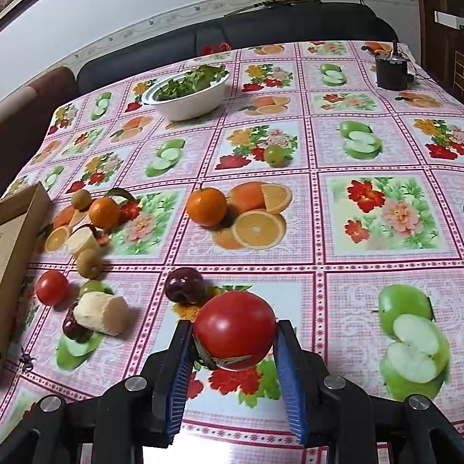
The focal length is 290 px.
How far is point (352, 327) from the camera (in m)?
0.17
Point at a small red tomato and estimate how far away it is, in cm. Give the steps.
Position in the image: (236, 324)
Endpoints: (212, 299), (263, 357)
Size in pixels = sqrt((263 - 212)^2 + (357 - 299)^2) = 77 px
True size ≈ 3.0 cm
Depth = focal length * true size / size in pixels = 290 * 3.0 / 77 = 11.3 cm
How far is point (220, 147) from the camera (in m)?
0.35
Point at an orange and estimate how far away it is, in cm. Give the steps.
Position in the image: (257, 230)
Endpoints: (232, 229), (285, 229)
Size in pixels = 285 - 232 = 53 px
True size ≈ 4.6 cm
Depth = focal length * true size / size in pixels = 290 * 4.6 / 53 = 25.2 cm
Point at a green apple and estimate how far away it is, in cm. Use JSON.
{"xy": [396, 300], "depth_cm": 17.4}
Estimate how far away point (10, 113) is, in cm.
108.9
